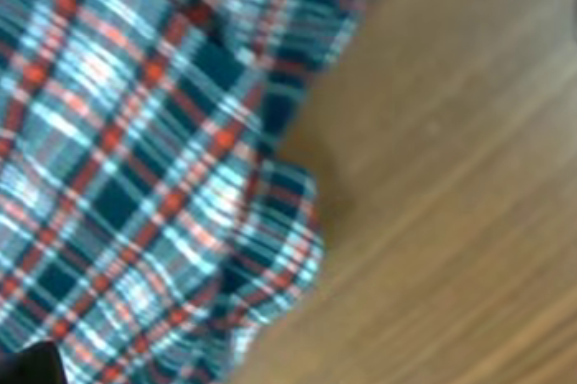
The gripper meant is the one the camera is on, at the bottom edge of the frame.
**Question:** How do I get my jaws over to the plaid cloth near 121,10? Need all three directions. Report lengths in cm.
**Answer:** 7.5 to the left, 4.6 up, 11.9 forward

